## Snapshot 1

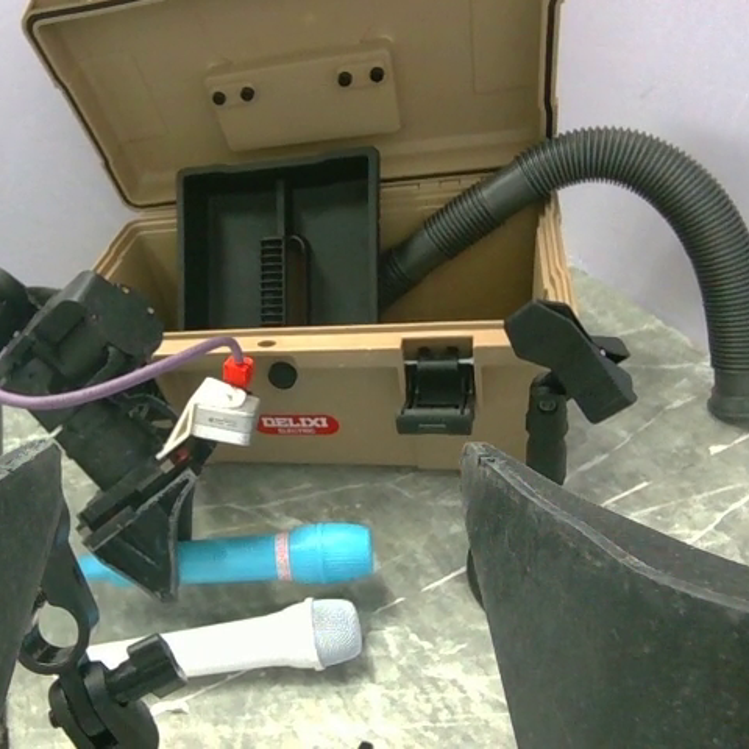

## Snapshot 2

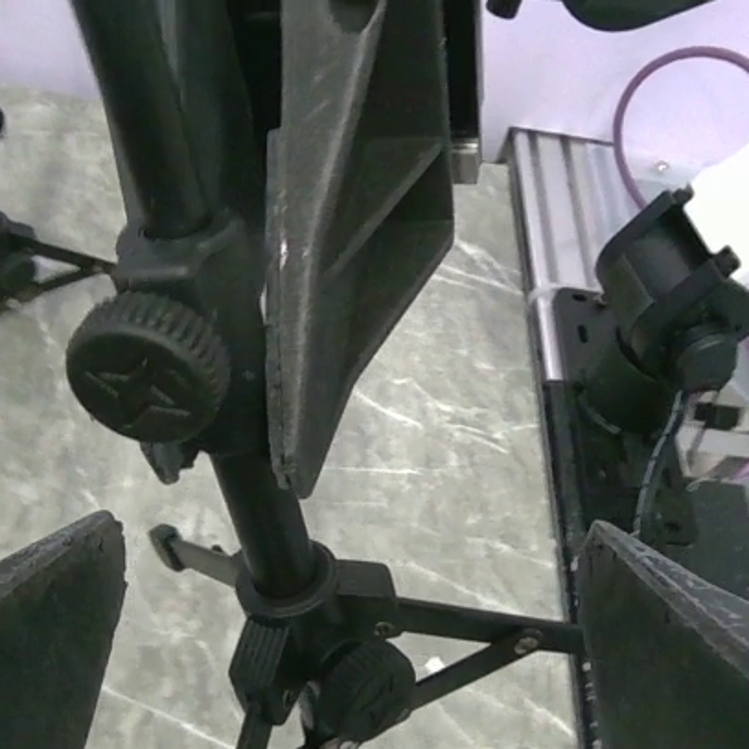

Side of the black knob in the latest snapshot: left.
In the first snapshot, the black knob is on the left.
